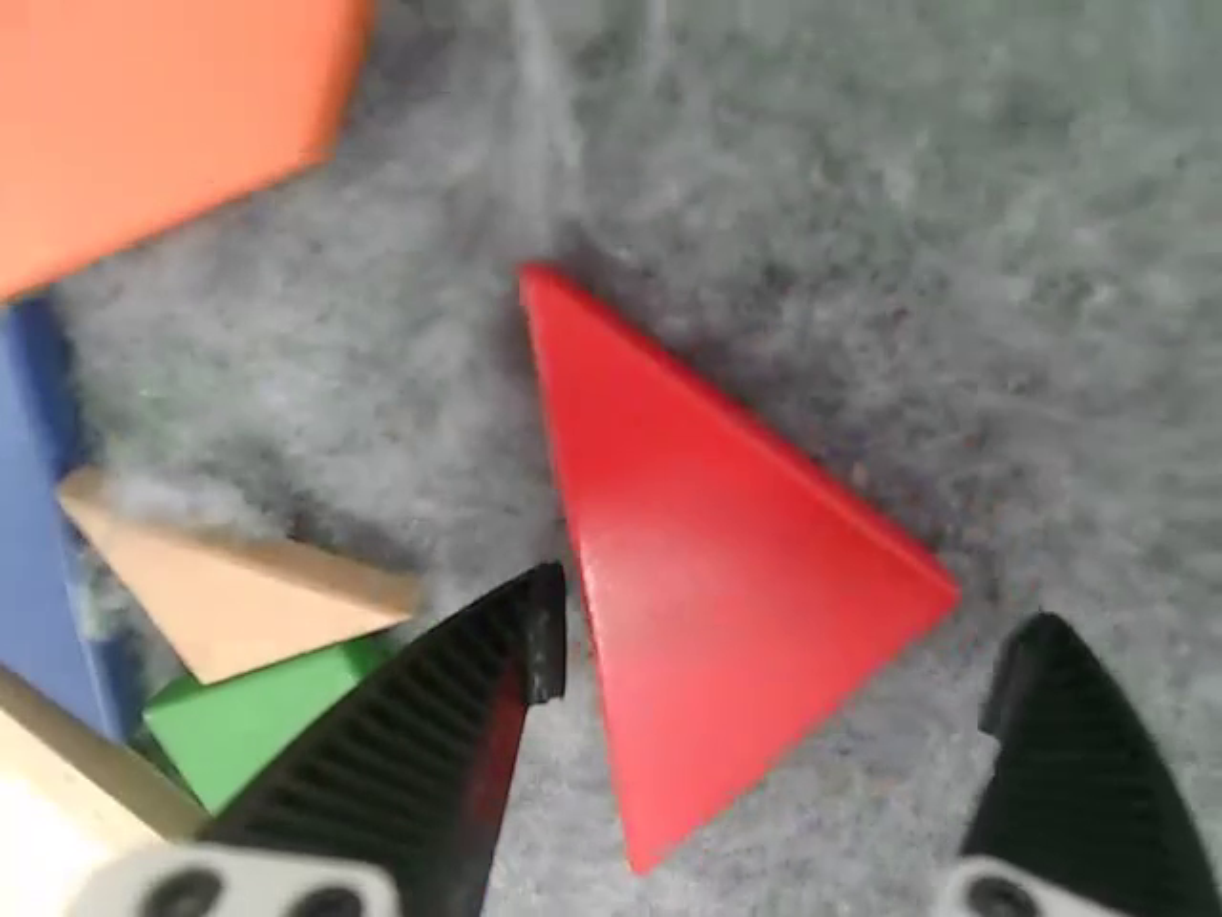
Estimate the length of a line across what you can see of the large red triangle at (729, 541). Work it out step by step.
True size ≈ 3.9 cm
Endpoints: (578, 570), (878, 514)
Apparent size = √((878 - 578)² + (570 - 514)²) = 305 px
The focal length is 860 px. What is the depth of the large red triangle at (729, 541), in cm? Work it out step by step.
Depth = focal length × true size / apparent size = 860 × 3.9 / 305 = 11.0 cm
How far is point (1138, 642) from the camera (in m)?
0.122
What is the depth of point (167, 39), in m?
0.091
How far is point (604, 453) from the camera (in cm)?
10.6
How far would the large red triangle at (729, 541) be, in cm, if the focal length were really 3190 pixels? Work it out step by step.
Depth = focal length × true size / apparent size = 3190 × 3.9 / 305 = 40.8 cm
